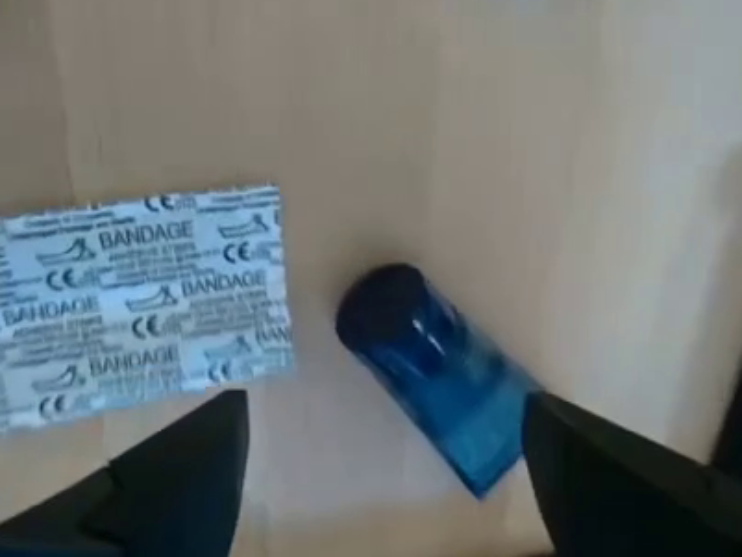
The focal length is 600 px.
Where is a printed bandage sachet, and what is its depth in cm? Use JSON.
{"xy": [98, 306], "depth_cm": 15.6}
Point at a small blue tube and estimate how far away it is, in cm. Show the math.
Position in the image: (435, 374)
Endpoints: (400, 405), (482, 335)
Span in pixels = √((482 − 400)² + (405 − 335)²) = 108 px
Actual span ≈ 3.4 cm
Distance from the camera = focal length × actual span / span in pixels = 600 × 3.4 / 108 = 18.9 cm
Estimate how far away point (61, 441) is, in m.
0.166
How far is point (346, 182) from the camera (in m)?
0.162
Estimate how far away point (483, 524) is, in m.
0.232
